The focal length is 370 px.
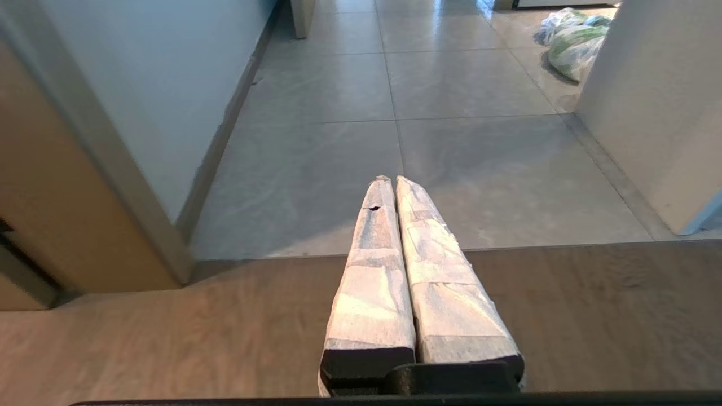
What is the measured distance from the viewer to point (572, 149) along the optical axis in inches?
47.81

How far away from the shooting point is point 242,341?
0.778m

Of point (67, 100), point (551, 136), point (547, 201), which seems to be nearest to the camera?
point (67, 100)

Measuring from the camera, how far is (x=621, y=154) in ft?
3.703

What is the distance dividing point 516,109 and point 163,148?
1217 millimetres

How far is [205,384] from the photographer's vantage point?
721 millimetres

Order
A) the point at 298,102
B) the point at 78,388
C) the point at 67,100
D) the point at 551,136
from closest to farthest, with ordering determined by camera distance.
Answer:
the point at 67,100 → the point at 78,388 → the point at 551,136 → the point at 298,102

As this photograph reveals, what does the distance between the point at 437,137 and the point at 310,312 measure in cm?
76.1

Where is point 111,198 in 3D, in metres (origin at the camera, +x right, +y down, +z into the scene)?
(-0.447, -0.020, 0.657)

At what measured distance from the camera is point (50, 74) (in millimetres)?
519

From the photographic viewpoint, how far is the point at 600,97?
3.984 feet

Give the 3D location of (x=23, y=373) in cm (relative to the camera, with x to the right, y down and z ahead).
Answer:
(-68.2, 33.2, 74.5)

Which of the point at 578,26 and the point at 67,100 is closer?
the point at 67,100

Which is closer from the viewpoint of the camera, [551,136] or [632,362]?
[632,362]

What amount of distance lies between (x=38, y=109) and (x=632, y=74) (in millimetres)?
1402

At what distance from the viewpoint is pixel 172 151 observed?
930mm

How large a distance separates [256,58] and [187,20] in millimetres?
692

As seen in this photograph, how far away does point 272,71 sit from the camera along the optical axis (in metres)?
1.688

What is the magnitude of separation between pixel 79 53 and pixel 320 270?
2.059 feet

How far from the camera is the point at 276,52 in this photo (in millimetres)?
1846

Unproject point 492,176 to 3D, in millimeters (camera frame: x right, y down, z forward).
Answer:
(408, -100, 1127)

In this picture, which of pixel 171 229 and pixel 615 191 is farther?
pixel 615 191

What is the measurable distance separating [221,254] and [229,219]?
0.406ft
